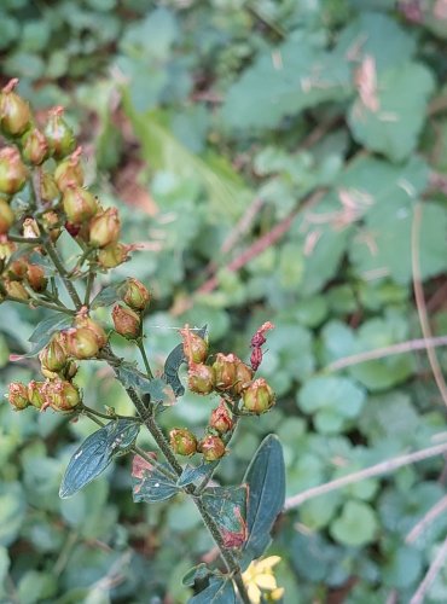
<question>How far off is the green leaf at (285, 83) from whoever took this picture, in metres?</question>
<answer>0.45 m.</answer>
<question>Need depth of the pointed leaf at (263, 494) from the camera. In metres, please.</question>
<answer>0.29 m.</answer>
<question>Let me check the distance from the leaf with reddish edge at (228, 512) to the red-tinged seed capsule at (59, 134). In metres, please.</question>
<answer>0.08 m.</answer>
